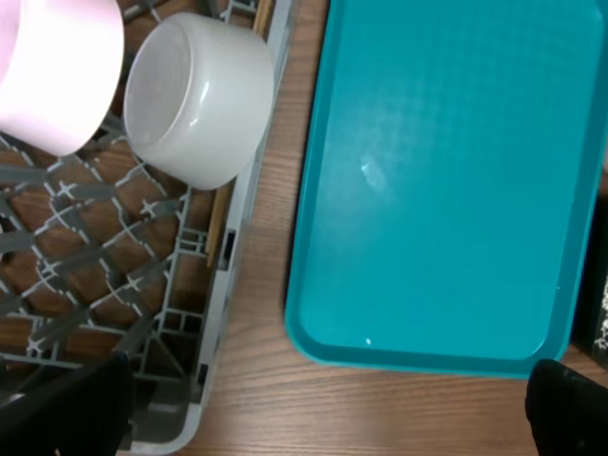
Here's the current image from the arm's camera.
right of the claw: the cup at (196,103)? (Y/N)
N.
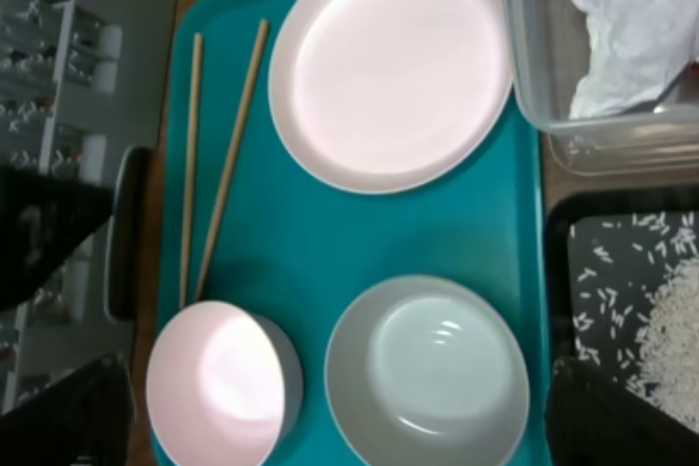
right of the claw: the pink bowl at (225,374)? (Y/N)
N.
